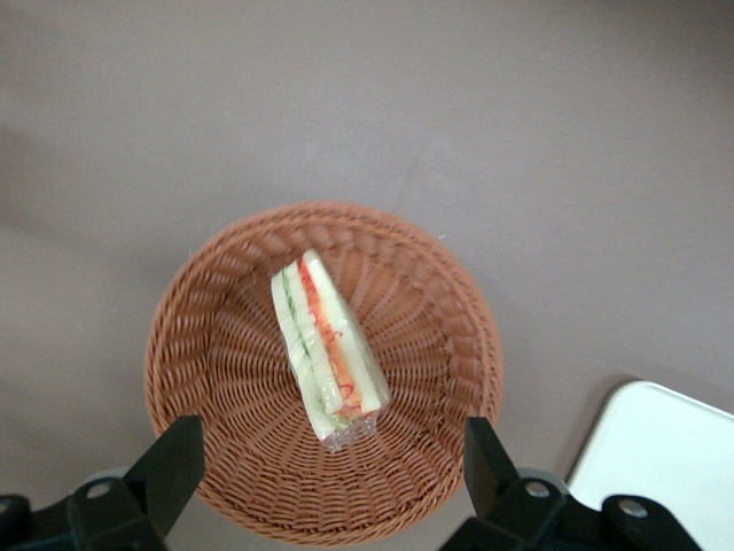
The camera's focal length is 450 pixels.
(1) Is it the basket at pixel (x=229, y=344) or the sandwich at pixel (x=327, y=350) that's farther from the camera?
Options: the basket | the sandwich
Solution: the basket
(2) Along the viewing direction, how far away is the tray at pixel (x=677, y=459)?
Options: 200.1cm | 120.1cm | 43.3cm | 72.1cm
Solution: 43.3cm
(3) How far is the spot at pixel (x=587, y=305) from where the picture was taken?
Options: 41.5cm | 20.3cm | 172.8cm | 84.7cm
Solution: 41.5cm
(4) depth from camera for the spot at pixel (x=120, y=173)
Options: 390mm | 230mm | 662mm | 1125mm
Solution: 390mm
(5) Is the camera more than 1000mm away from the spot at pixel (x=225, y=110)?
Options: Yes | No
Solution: No
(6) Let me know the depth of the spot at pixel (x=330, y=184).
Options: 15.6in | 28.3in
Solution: 15.6in
